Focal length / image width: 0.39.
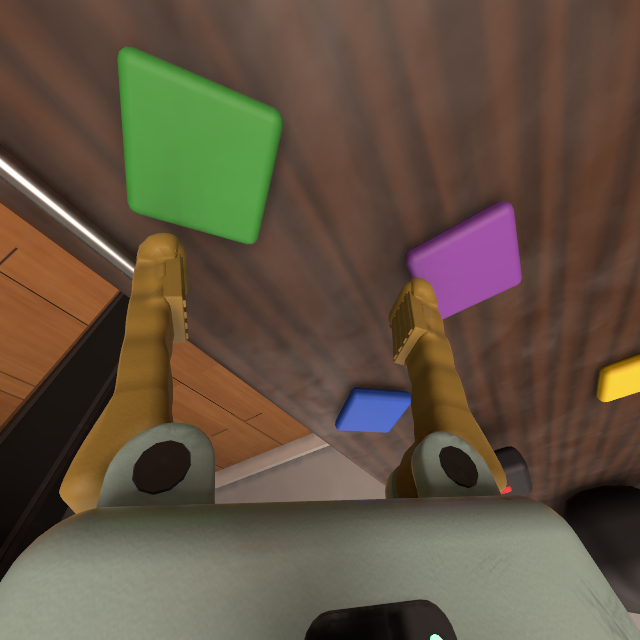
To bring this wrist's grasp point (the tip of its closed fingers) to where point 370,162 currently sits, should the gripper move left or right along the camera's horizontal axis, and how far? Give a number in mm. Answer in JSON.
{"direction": "right", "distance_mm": 34}

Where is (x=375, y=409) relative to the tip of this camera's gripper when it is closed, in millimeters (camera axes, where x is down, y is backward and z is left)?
(100, -115, -61)

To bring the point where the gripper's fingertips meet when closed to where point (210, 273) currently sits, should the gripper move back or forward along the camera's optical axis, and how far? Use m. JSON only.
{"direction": "forward", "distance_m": 0.027}

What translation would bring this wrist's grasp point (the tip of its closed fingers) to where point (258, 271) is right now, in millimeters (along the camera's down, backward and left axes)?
(-11, -29, 27)

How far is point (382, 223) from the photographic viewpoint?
15.1cm

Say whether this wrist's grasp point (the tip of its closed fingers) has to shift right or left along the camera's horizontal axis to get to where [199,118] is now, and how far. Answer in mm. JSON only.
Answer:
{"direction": "left", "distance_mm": 37}

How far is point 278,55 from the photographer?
0.10 meters

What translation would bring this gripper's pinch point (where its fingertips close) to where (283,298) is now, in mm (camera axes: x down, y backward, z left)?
(4, -43, 14)

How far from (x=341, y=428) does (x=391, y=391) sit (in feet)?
0.20

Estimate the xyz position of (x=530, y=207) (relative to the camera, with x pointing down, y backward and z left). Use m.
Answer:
(-0.063, -0.154, -0.119)

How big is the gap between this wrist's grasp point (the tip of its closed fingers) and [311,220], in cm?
3.8

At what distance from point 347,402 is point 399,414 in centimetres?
5.4

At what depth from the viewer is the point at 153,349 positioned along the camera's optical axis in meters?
0.07

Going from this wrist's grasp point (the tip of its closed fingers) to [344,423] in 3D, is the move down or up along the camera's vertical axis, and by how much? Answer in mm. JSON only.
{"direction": "down", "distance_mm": 117}

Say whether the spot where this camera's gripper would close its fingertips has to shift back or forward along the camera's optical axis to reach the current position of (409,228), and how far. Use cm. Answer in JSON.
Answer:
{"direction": "forward", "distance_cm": 2.1}

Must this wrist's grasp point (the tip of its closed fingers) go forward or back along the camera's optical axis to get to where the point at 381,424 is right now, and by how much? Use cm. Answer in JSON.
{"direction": "forward", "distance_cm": 13.3}

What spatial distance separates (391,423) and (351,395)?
0.204ft

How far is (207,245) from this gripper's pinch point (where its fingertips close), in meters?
0.06

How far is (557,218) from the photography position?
15.9cm

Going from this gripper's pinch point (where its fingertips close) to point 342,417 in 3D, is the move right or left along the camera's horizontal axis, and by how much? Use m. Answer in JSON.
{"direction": "right", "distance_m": 0.031}
